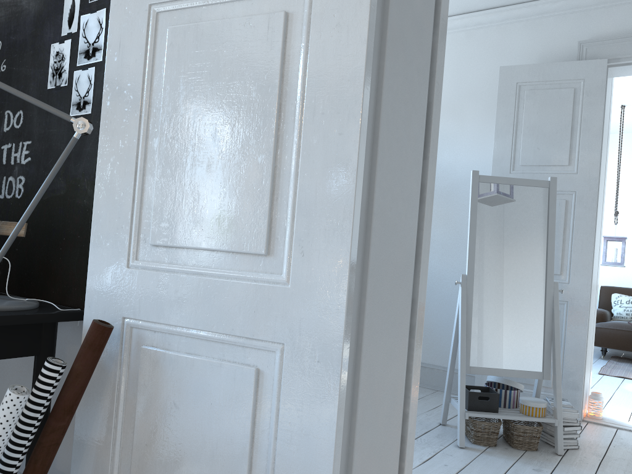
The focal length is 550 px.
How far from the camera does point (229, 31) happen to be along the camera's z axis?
1.15 m

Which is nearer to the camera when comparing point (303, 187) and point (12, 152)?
point (303, 187)

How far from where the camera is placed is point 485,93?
4.04 metres

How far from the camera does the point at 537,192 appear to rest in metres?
3.12

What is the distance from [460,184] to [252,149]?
3.25m

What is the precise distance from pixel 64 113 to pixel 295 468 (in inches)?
39.2

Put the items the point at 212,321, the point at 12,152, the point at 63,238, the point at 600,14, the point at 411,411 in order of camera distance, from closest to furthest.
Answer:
the point at 212,321, the point at 411,411, the point at 63,238, the point at 12,152, the point at 600,14

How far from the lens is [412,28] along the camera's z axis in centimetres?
117

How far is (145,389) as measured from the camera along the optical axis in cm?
121

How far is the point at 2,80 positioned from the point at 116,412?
1255 millimetres

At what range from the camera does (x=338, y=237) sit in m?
1.02

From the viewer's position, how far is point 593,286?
3.62m

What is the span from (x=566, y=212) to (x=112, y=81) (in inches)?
123

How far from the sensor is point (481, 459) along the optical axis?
8.88 feet

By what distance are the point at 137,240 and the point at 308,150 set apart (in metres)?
0.47

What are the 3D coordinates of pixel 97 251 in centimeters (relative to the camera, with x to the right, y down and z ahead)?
(-51, 1, 129)

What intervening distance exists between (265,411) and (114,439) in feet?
1.34

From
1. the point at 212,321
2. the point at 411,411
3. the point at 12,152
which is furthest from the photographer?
the point at 12,152

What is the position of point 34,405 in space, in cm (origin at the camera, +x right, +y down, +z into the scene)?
(-58, 33, 113)

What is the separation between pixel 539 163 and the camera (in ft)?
12.0

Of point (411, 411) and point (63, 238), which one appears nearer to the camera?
point (411, 411)

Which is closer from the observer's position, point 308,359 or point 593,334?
point 308,359

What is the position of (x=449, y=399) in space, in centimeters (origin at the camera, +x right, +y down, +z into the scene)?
(78, 88, 318)
